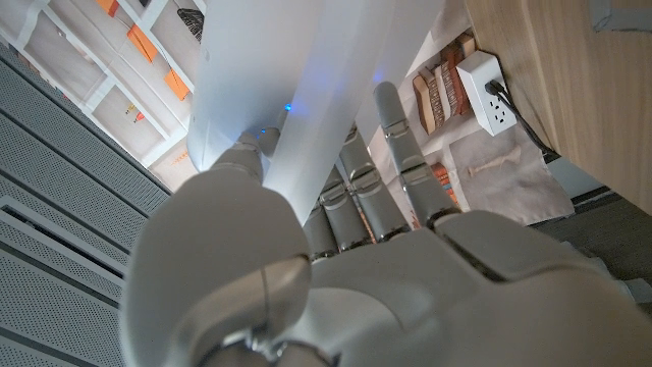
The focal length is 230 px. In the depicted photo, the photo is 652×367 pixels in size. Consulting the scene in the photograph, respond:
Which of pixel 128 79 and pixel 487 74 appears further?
pixel 128 79

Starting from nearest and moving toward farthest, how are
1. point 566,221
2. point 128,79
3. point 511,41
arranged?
point 511,41
point 128,79
point 566,221

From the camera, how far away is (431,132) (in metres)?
0.515

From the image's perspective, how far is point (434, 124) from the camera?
0.507 metres

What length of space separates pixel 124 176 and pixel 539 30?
1.671 metres

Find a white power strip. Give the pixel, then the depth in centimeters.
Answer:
(487, 94), 42.0 centimeters

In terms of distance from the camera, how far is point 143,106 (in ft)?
1.912

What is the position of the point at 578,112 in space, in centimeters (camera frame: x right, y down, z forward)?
(31.9, -8.7, 28.1)

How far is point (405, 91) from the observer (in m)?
0.480

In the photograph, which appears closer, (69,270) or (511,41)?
(511,41)

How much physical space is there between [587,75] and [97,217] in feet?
5.320

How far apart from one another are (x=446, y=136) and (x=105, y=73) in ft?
2.745

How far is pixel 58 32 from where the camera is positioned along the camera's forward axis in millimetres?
520

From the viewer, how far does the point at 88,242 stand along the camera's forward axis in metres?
1.029

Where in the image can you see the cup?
(305, 83)

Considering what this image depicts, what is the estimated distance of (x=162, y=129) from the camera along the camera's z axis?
60.8cm

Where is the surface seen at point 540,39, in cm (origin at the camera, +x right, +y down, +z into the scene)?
(26.8, -16.8, 27.7)

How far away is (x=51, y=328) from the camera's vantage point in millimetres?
862

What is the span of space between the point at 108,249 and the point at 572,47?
1568 mm
